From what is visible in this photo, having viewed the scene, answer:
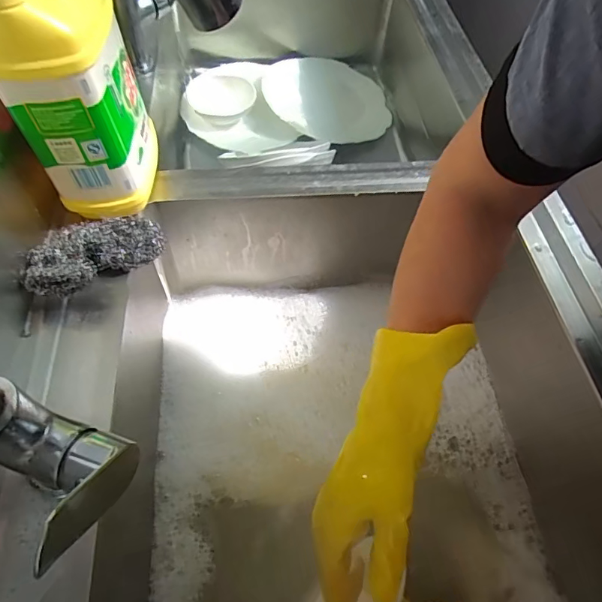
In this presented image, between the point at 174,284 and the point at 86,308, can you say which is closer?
the point at 86,308

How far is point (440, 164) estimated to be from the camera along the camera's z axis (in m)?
0.349

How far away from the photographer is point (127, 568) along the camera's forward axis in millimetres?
458

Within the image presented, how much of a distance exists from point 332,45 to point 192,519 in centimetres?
84.2

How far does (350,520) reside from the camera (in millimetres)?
367

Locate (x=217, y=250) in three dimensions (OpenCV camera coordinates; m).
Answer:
(-0.105, -0.064, 0.575)

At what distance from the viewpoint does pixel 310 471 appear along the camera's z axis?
1.738 feet

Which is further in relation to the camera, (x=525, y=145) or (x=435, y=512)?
(x=435, y=512)

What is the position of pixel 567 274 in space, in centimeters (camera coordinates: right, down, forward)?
(27.4, -2.7, 47.1)

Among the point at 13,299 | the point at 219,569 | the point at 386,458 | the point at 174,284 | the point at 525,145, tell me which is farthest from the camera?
the point at 174,284

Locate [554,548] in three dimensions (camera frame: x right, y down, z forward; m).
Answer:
(0.255, 0.249, 0.462)

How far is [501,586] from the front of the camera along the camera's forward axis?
467 mm

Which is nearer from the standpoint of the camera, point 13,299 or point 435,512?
point 13,299

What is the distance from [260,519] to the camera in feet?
1.652

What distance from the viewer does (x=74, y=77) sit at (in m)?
0.347

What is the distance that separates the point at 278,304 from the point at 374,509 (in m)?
0.338

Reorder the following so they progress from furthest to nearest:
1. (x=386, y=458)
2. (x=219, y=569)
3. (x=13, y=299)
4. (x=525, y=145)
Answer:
(x=219, y=569), (x=13, y=299), (x=386, y=458), (x=525, y=145)

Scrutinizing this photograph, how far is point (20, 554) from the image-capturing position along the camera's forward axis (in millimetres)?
314

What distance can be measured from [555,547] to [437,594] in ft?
0.416

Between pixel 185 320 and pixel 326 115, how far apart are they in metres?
0.422

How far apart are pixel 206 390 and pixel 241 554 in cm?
18.6

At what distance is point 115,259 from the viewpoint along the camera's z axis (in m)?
0.431

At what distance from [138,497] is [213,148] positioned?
52.5cm
